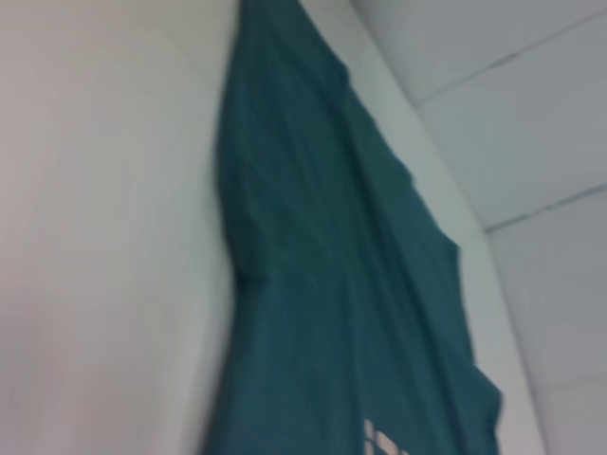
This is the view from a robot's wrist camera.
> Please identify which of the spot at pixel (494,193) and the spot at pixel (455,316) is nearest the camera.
spot at pixel (455,316)
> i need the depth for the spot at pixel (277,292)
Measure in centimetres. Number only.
35.0
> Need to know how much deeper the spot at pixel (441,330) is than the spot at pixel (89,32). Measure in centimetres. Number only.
33.0
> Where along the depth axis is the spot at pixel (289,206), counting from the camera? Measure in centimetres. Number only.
42.5
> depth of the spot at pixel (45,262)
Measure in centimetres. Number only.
21.9
